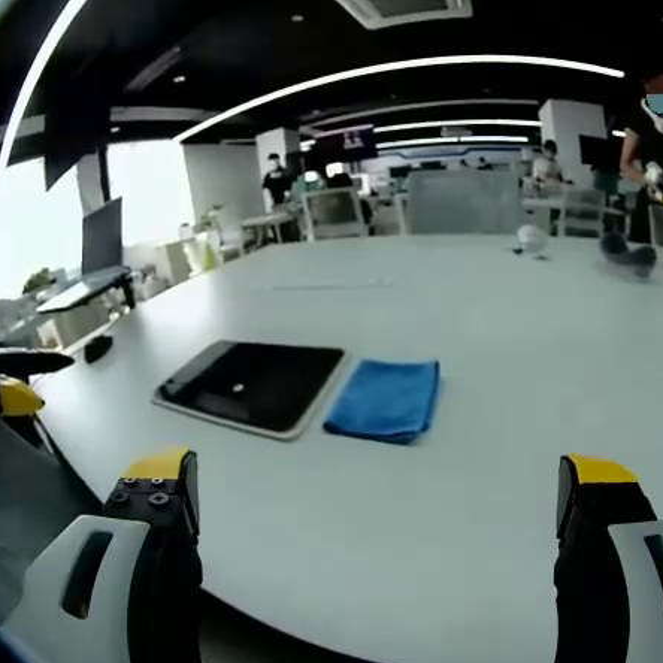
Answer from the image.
* **the blue cleaning cloth vs the mouse at (97, 347) nearer:** blue cleaning cloth
* **estimated width of the blue cleaning cloth (centimeters):** 9.4
* **the mouse at (97, 347) / the blue cleaning cloth at (386, 402) distance (centimeters):** 59.8
* **estimated depth of the monitor at (103, 223) (centimeters):** 74.8
